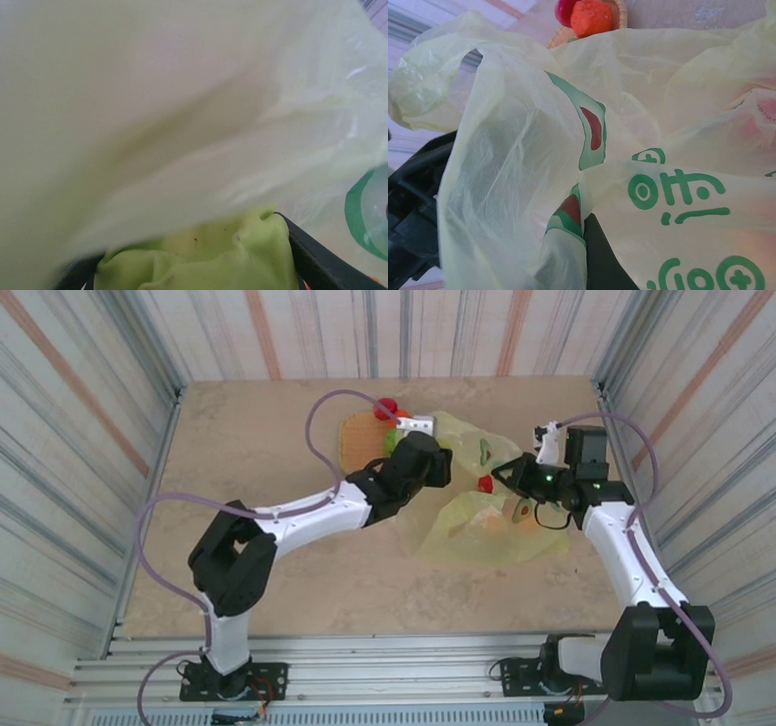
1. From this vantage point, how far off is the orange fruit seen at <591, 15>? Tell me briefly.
Approximately 32.5 centimetres.
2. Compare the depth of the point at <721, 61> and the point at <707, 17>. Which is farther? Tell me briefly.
Farther: the point at <707, 17>
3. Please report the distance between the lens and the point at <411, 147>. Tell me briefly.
Estimated at 71.6 centimetres.
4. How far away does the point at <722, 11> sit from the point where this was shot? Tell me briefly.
Around 26.0 centimetres.
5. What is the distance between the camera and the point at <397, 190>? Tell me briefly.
The camera is 13.7 centimetres from the point at <397, 190>.
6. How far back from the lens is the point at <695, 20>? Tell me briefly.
Roughly 28.1 centimetres.
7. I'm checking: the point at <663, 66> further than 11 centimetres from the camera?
yes
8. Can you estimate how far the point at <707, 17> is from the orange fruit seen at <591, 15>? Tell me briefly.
Best guess: 14.3 centimetres.
